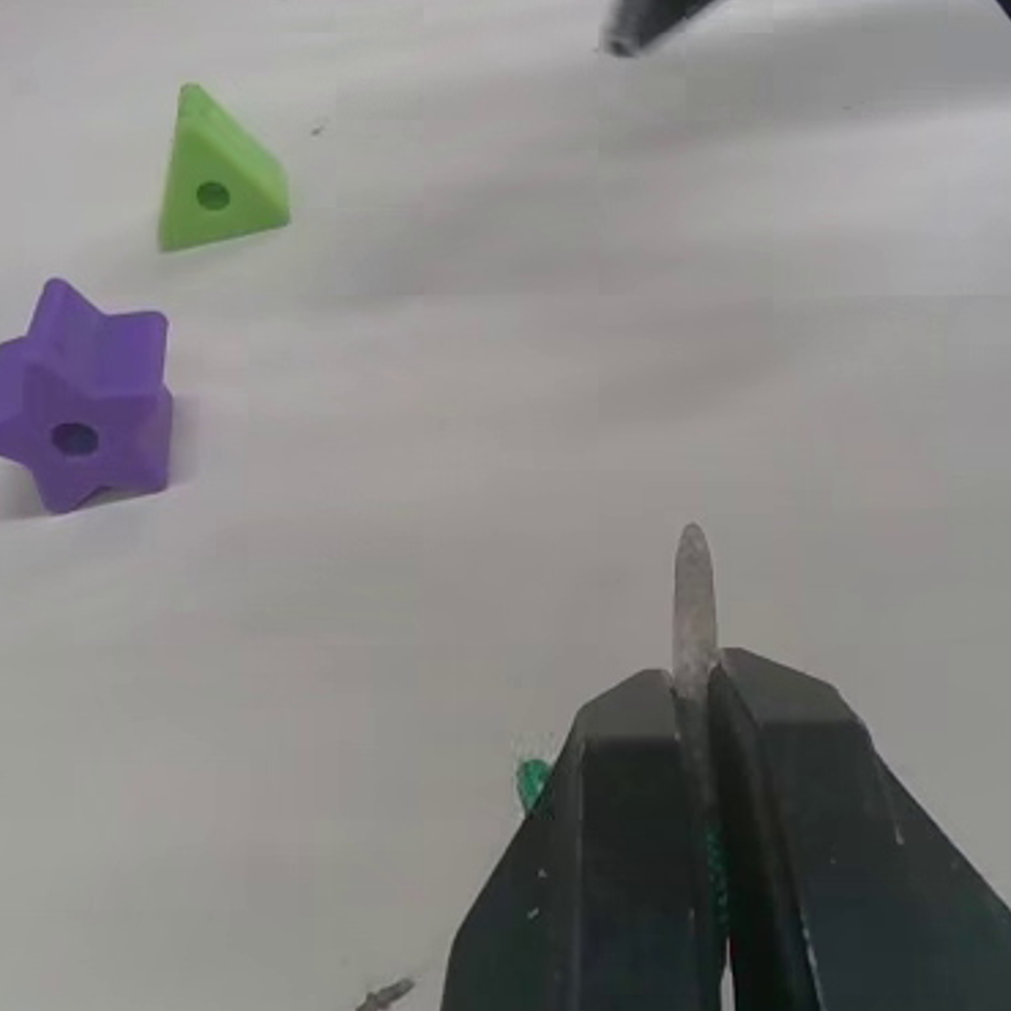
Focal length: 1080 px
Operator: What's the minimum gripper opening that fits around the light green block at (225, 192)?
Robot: About 2.8 cm across.
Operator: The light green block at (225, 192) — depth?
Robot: That's 26.6 cm.
